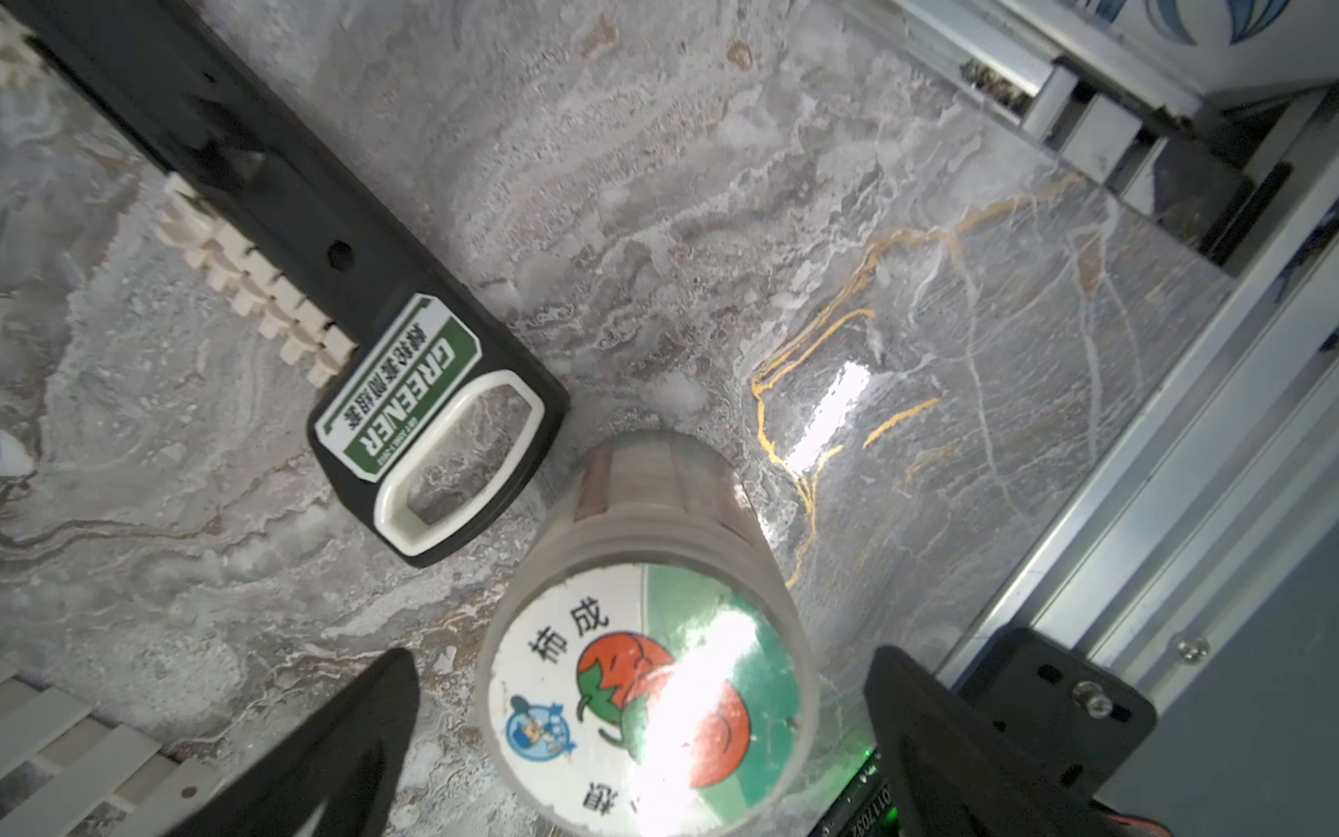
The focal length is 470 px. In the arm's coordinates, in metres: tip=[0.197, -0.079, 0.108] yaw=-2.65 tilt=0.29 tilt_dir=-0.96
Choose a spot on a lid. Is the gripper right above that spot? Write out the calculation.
Lid: at (638, 696)
Going straight down, the gripper lands at: (653, 627)
Gap right in the image ≈ -0.004 m
Gap up in the image ≈ -0.017 m
Image right, in the arm's axes = (cos(yaw), sin(yaw)) = (cos(-2.65), sin(-2.65)) = (-0.882, -0.472)
Image up, in the arm's axes = (-sin(yaw), cos(yaw)) = (0.472, -0.882)
Move = gap right × image right + gap up × image up = -0.004 × (-0.882, -0.472) + (-0.017) × (0.472, -0.882) = (-0.004, 0.017) m
New position = tip + move = (0.197, -0.079) + (-0.004, 0.017) = (0.193, -0.062) m
Length of the move = √((-0.004)² + 0.017²) = 0.017 m
Lined up (within 0.02 m)? 0.017 < 0.02, so yes
